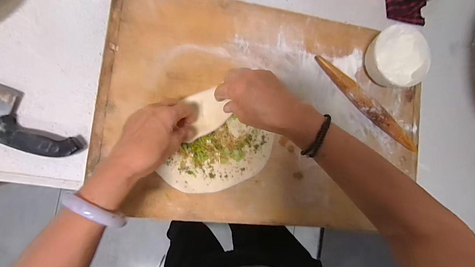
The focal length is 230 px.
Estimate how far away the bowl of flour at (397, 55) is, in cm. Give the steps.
Edge pixels: (364, 55), (430, 55)
Real span ~ 12.3 cm
Apparent span = 430 - 364 = 66 px
Depth = focal length * real span / apparent span = 230 * 12.3 / 66 = 42.9 cm
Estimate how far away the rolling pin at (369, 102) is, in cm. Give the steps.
Edge pixels: (314, 57), (417, 150)
Real span ~ 25.9 cm
Apparent span = sqrt((417 - 314)**2 + (150 - 57)**2) = 139 px
Depth = focal length * real span / apparent span = 230 * 25.9 / 139 = 42.9 cm
